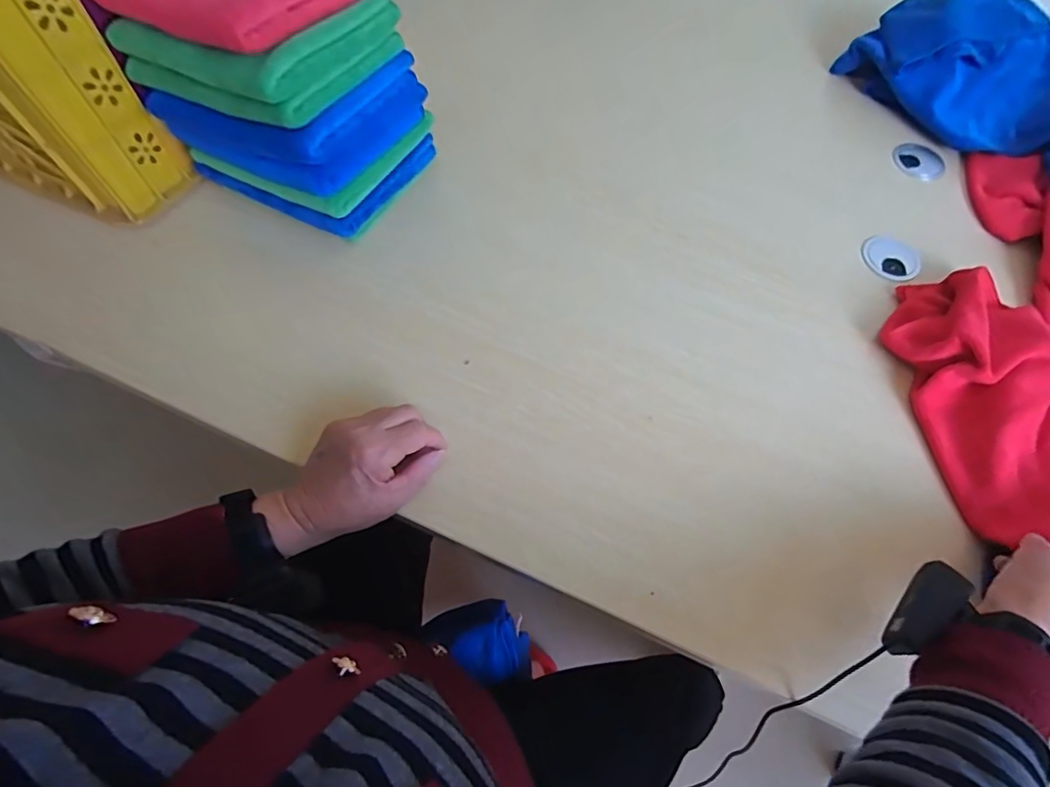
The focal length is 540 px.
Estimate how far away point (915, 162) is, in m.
0.700
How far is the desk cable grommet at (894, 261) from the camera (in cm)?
62.4
